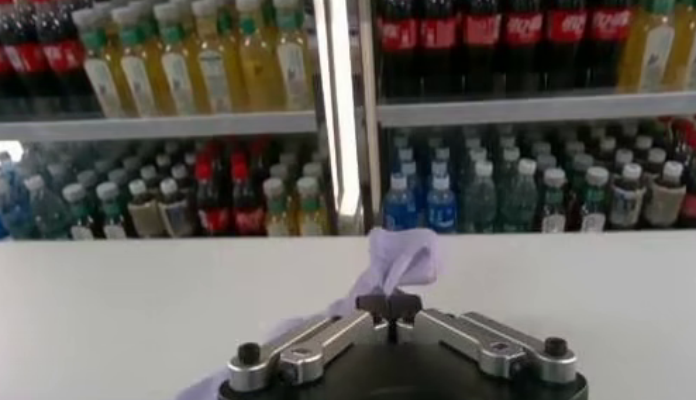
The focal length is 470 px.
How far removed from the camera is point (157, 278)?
0.33 meters

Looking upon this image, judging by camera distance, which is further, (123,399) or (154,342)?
(154,342)

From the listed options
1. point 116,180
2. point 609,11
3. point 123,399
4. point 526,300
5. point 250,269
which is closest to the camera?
point 123,399

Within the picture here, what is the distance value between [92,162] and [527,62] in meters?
0.99

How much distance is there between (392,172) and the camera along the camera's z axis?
3.384ft

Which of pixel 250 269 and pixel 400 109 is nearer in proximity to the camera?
pixel 250 269

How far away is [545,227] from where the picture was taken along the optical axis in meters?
0.90

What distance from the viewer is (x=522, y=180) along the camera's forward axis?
86.7 centimetres

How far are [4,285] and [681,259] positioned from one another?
46.4cm

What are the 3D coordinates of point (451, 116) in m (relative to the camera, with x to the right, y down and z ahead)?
(0.184, -0.148, 0.818)

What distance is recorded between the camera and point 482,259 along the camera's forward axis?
1.023 feet

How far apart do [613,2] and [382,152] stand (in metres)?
0.51

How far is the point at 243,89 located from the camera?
2.902 ft

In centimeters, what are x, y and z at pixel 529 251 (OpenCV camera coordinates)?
(12.5, 3.5, 31.5)

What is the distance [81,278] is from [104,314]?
0.05 m

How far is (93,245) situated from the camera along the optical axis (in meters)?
0.37

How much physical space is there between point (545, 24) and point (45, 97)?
3.060ft

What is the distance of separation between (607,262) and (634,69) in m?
0.63

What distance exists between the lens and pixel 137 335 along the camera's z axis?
0.929 feet

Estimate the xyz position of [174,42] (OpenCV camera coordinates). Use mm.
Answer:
(-309, -281, 851)

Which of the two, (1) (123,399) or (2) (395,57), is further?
(2) (395,57)

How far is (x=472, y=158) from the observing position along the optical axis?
915 mm

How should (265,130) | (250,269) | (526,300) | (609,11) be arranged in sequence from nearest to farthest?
(526,300)
(250,269)
(609,11)
(265,130)
